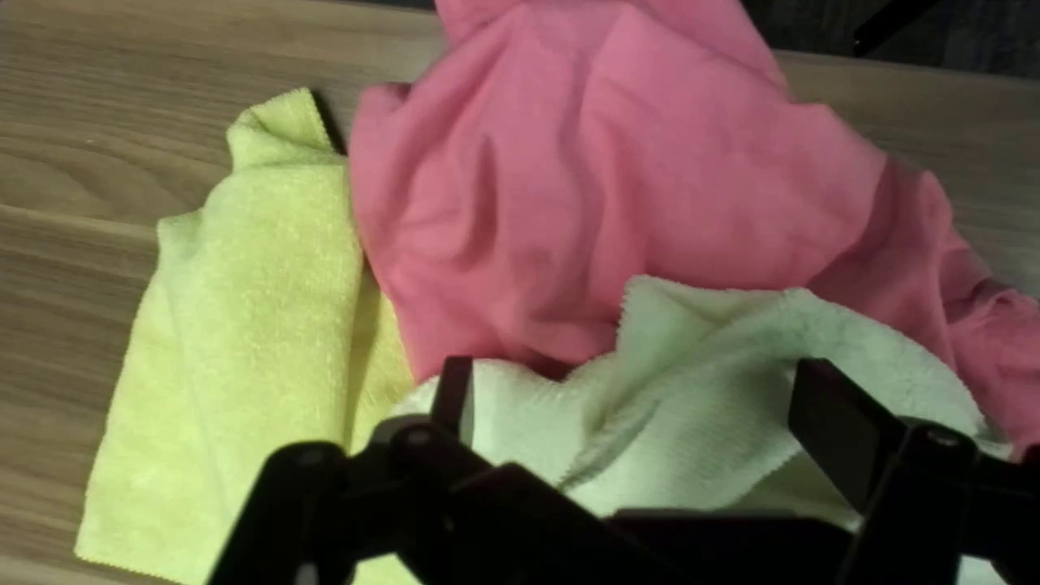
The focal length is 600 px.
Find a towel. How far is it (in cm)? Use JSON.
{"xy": [265, 366], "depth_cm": 21.8}
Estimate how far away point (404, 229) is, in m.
0.229
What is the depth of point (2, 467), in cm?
28.2
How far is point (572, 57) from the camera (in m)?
0.192
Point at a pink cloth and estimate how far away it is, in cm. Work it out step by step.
Pixel: (597, 153)
Endpoints: (350, 165), (954, 231)
Apparent span = sqrt((954 - 350)^2 + (231 - 165)^2) = 608 px
True span ≈ 21.8 cm
Depth = focal length * true span / apparent span = 600 * 21.8 / 608 = 21.5 cm
